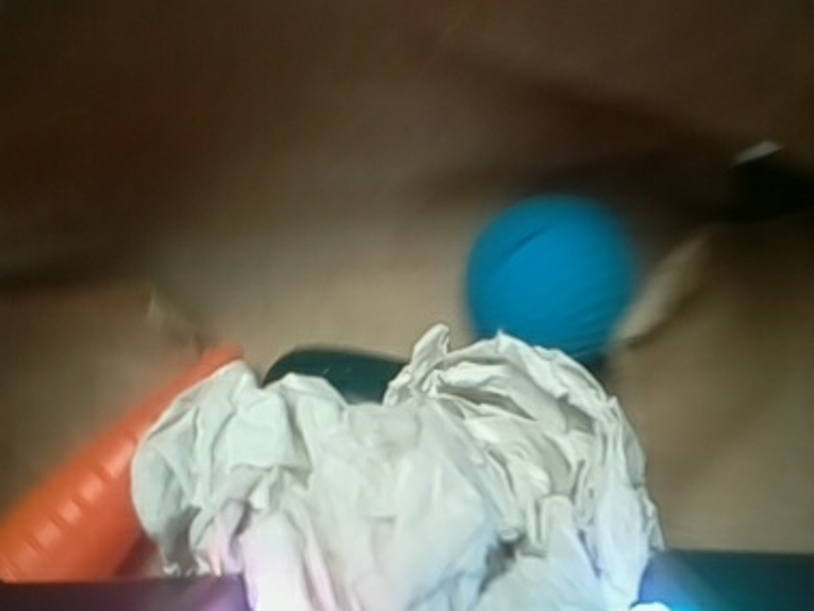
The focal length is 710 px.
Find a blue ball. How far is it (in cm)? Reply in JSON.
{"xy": [550, 265], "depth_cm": 14.7}
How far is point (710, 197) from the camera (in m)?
0.177
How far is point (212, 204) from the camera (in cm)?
18.0
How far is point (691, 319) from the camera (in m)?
0.172
